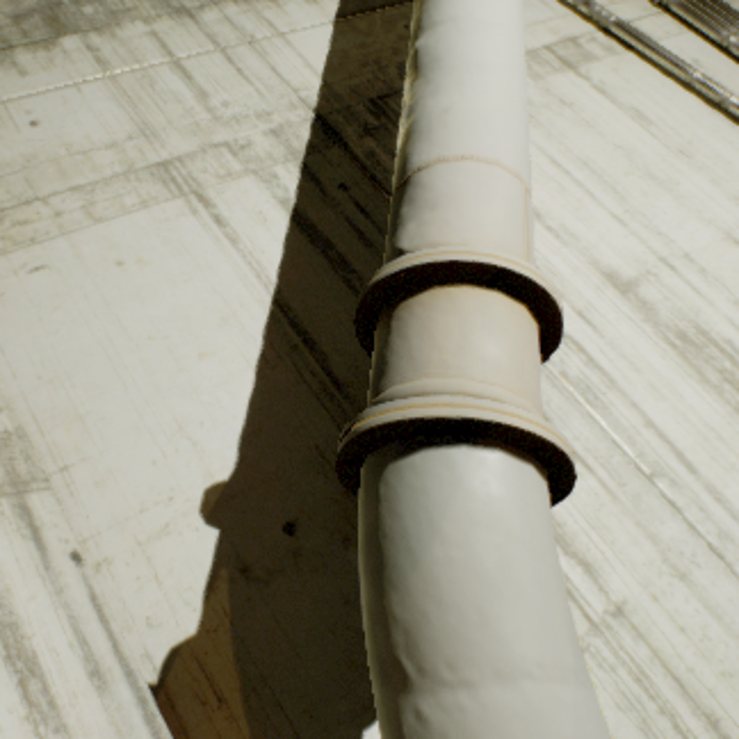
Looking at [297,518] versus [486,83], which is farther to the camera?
[297,518]

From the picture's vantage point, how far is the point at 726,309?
4277 millimetres

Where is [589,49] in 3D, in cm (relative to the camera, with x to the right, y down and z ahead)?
(158, -237, 552)

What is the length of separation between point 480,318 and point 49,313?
83.3 inches

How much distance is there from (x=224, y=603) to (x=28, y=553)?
0.74m

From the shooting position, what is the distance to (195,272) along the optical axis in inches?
140

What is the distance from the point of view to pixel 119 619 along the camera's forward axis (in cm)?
262

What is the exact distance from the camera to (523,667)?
5.36 feet

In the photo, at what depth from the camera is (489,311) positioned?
2136 millimetres

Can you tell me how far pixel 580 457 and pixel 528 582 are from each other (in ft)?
6.10

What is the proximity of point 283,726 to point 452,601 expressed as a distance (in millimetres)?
1243

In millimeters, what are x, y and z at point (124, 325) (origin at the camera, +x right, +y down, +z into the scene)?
(-1155, -212, 3290)

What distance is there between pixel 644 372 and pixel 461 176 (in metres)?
1.90

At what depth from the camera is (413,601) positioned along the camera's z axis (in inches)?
67.8

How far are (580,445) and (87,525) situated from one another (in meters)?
2.21

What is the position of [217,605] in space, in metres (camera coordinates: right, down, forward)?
(-0.58, 0.88, 2.73)

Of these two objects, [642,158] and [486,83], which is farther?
[642,158]

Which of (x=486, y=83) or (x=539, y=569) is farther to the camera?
(x=486, y=83)

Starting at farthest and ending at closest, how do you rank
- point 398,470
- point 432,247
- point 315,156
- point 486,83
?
point 315,156
point 486,83
point 432,247
point 398,470

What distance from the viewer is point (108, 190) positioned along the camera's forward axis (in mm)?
3716

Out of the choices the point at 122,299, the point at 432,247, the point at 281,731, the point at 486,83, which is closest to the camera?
the point at 432,247

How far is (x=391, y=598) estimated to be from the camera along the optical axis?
1.76m

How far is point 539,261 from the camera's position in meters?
4.16
